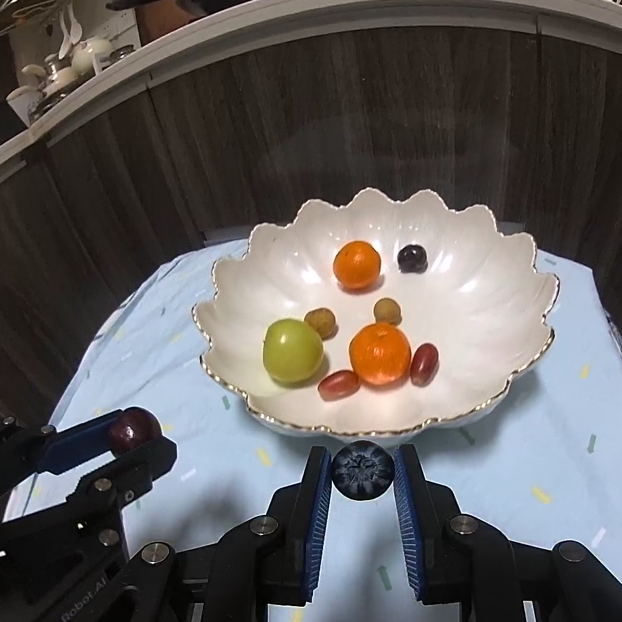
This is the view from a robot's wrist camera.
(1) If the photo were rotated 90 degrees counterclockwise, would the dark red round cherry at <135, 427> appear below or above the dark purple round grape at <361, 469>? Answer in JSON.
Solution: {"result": "below"}
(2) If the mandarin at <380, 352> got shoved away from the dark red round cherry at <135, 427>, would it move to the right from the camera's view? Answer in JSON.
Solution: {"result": "yes"}
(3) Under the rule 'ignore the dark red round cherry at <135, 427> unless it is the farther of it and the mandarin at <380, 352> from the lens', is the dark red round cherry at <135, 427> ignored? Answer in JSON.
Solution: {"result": "yes"}
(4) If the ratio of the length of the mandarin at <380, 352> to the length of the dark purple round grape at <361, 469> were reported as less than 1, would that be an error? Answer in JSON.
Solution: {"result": "yes"}
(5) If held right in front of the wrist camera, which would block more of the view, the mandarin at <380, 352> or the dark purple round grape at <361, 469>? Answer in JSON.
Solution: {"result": "the mandarin"}
